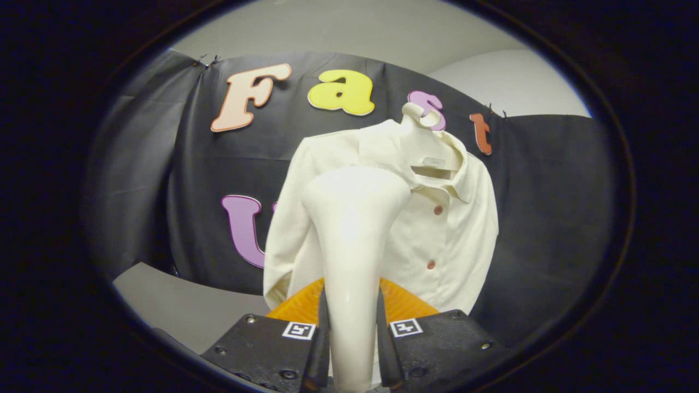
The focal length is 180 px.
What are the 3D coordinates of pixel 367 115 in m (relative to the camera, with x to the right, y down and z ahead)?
(0.045, -0.337, 0.533)

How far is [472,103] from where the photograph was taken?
68.0 centimetres

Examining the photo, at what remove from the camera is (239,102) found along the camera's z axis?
1.334ft

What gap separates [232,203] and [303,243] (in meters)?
0.436

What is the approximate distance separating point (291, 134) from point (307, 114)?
9.1 cm

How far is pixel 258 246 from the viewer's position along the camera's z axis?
0.527 m

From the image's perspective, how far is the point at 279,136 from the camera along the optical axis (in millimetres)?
478

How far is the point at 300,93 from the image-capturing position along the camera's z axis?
0.470 m

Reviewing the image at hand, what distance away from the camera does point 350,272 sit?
10.8 centimetres

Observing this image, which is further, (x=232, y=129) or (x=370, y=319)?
(x=232, y=129)

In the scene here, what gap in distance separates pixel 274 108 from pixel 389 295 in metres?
0.610

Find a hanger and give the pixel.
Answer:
(418, 118)

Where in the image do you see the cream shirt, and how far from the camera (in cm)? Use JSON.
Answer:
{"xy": [448, 230], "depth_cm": 25.5}

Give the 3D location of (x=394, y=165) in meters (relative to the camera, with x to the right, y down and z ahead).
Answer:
(0.051, -0.055, 0.213)

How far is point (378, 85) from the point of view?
0.531 m

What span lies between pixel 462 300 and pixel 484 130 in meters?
0.936

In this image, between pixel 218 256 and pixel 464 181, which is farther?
pixel 218 256

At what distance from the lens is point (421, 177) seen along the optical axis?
22.7 centimetres

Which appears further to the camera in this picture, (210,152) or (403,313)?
(210,152)
